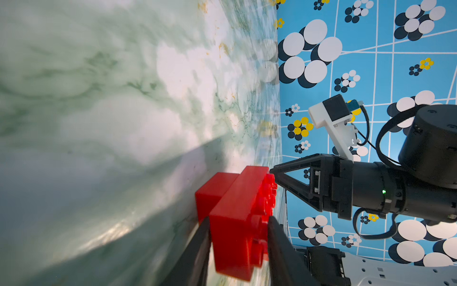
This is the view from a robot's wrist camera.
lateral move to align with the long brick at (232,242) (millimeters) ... 2 left
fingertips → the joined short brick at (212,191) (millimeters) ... 24
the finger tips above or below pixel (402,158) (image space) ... below
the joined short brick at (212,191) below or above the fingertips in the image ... above
